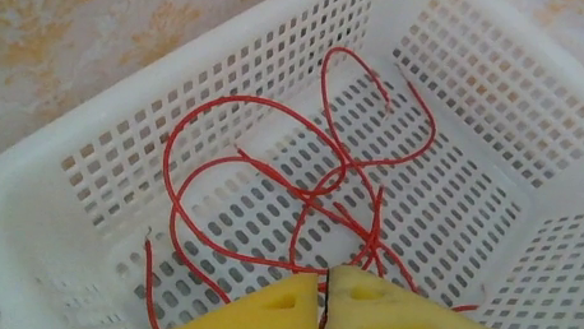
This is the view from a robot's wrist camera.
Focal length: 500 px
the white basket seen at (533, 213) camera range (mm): 395
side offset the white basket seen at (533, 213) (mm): right 160
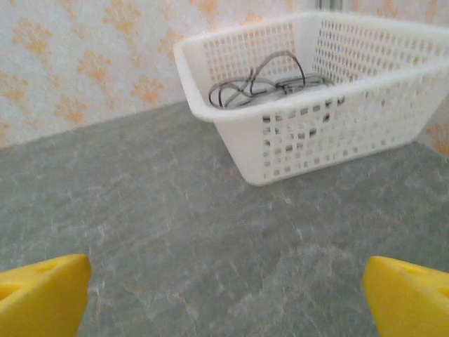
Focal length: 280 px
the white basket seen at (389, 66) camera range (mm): 327
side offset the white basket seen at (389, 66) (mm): right 194
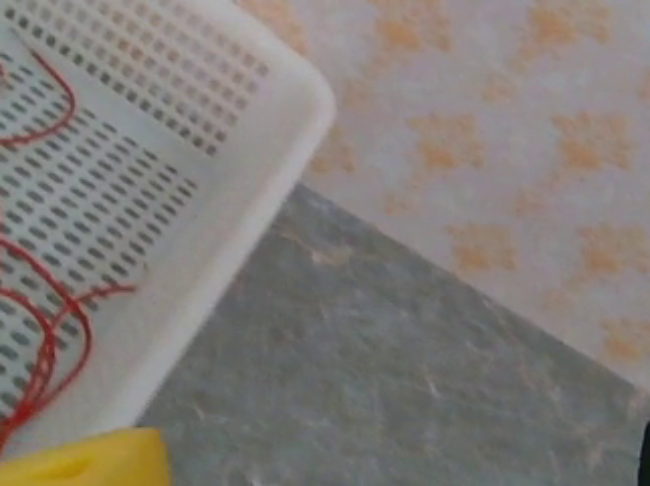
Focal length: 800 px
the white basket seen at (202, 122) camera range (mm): 521
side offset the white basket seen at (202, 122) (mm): left 131
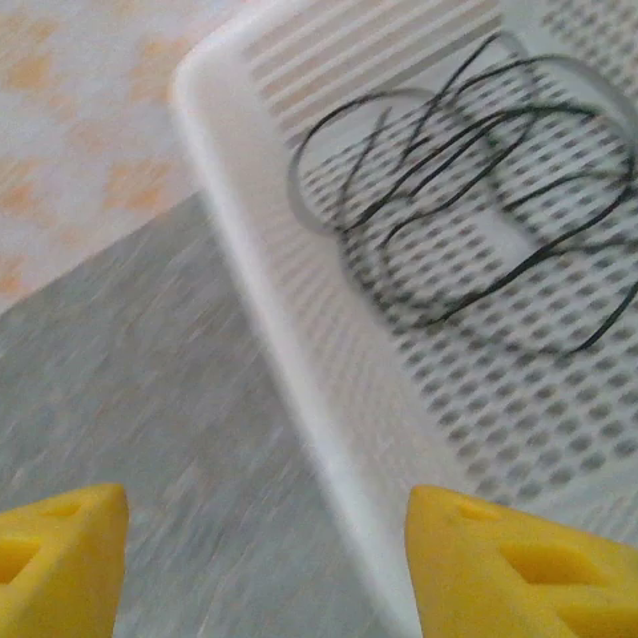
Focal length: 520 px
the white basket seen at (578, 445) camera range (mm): 248
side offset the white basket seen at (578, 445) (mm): right 150
